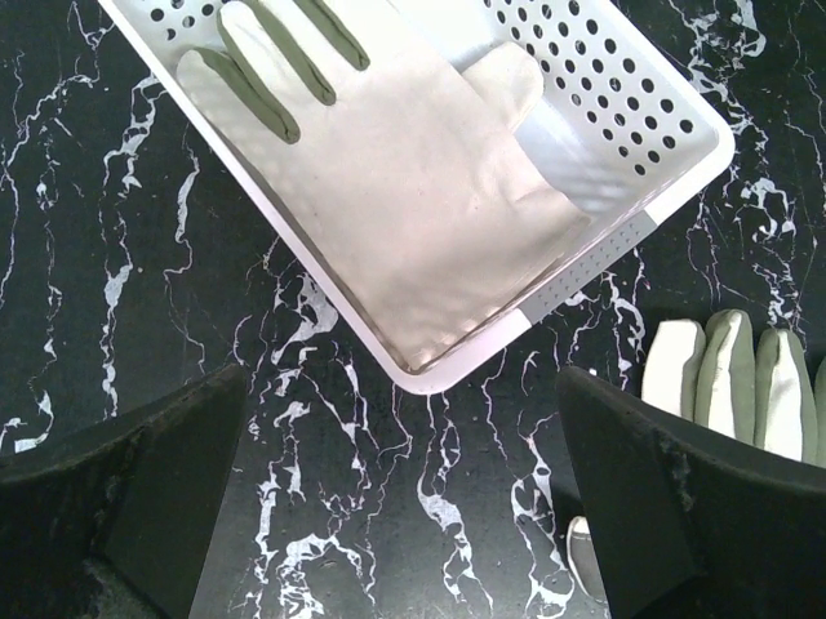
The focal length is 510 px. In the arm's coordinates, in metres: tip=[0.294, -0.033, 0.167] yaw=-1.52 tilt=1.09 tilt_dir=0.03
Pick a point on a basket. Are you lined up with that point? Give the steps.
Basket: at (439, 374)
Going straight down, the gripper lands at: (389, 401)
Offset right in the image: about 0.020 m
Offset up in the image: about 0.008 m
Image right, in the arm's axes = (cos(yaw), sin(yaw)) = (cos(-1.52), sin(-1.52)) = (0.051, -0.999)
Image up, in the arm's axes = (-sin(yaw), cos(yaw)) = (0.999, 0.051)
Move = offset right * image right + offset up * image up = 0.020 * (0.051, -0.999) + 0.008 * (0.999, 0.051) = (0.009, -0.020) m
Goal = tip + move = (0.294, -0.033) + (0.009, -0.020) = (0.303, -0.053) m
Length of the move = sqrt(0.009^2 + (-0.020)^2) = 0.022 m
Lined up (within 0.02 m)? 0.022 >= 0.02, so no
